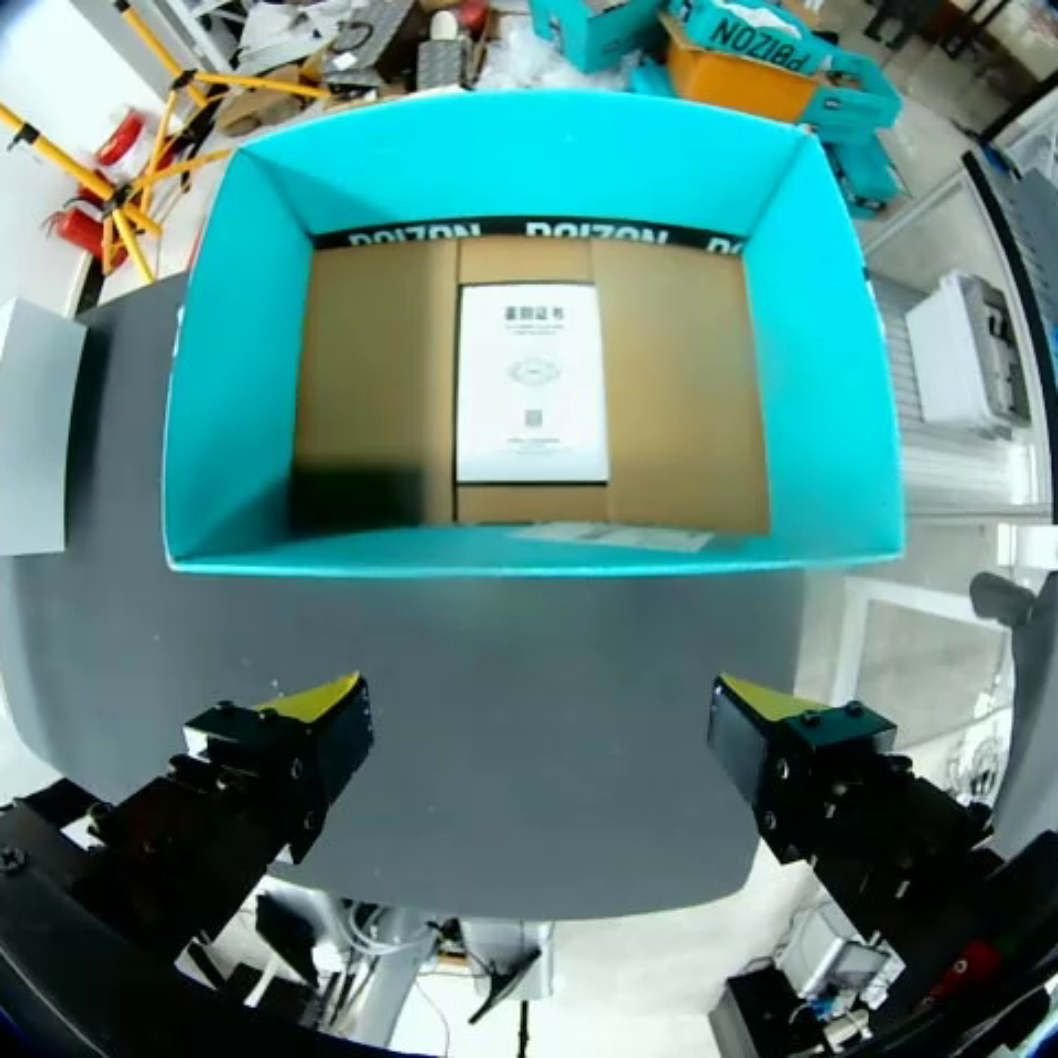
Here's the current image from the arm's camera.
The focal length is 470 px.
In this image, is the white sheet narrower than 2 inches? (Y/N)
N
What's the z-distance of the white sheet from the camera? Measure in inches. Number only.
13.7
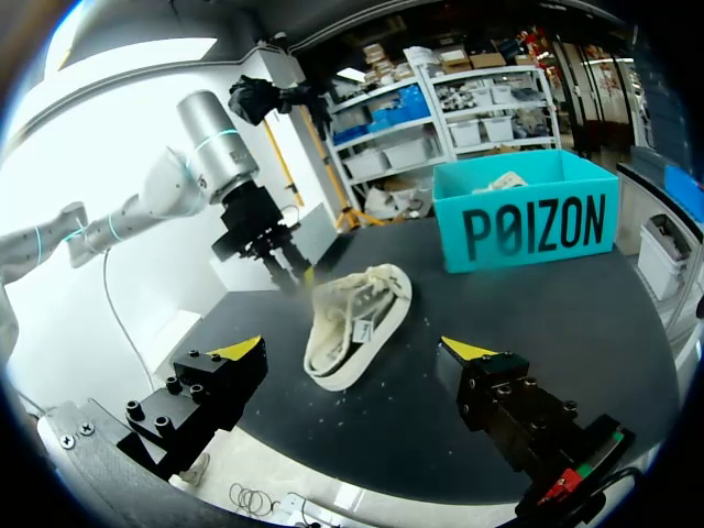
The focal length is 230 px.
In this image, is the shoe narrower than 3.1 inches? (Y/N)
N
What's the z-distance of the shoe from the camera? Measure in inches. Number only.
13.2
